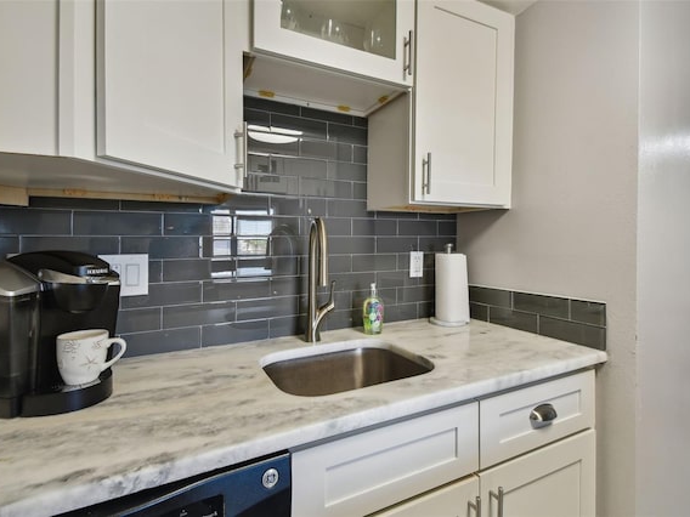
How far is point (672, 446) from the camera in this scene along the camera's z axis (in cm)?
120

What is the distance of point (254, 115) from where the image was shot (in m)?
1.29

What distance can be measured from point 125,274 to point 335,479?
83 centimetres

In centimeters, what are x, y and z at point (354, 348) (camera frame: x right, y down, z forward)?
(3, 33, 133)

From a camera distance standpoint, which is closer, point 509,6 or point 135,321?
point 135,321

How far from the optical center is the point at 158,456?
0.59 m

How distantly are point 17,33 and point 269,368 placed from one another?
953 mm

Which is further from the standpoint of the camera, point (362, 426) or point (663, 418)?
point (663, 418)

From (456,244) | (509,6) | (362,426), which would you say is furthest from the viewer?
(456,244)

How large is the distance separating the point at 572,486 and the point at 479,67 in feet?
4.73

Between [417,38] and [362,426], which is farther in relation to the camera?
[417,38]

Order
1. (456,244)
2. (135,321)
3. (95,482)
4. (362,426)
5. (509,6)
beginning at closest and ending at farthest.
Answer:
(95,482) → (362,426) → (135,321) → (509,6) → (456,244)

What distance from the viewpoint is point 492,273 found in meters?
1.55

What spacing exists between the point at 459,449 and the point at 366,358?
0.50m

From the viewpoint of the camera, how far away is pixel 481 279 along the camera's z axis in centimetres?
160

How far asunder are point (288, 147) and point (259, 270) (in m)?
0.46

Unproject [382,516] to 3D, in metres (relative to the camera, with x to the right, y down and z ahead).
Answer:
(0.08, 0.56, 0.79)

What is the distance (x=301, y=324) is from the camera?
4.58ft

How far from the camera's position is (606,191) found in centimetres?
115

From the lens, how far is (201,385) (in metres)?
0.90

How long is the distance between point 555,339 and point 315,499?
1002 millimetres

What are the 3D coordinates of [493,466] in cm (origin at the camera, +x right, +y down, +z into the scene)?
(39, 55, 96)

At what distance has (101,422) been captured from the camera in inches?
27.7
